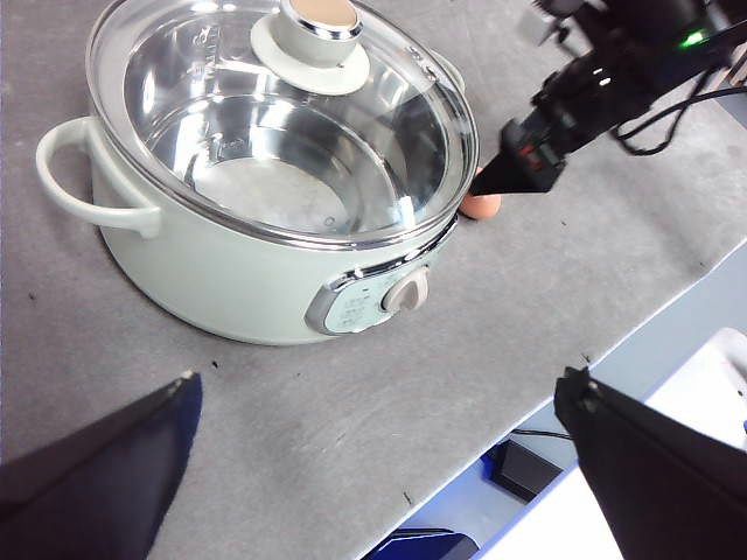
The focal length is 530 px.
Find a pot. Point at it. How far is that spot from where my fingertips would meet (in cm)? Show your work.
Where the fingertips would meet: pixel (381, 387), depth ~ 13.3 cm
Pot: pixel (263, 198), depth ~ 43.5 cm
Ahead = object depth - fingertip depth = 43.5 - 13.3 = 30.2 cm
Right of the fingertips ~ -9.8 cm
Down from the fingertips ~ -9.4 cm
Total distance = sqrt(ahead**2 + right**2 + down**2) = sqrt(30.2**2 + (-9.8)**2 + (-9.4)**2) = 33.1 cm
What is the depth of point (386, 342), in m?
0.417
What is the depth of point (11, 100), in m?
0.417
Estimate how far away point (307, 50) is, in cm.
29.4
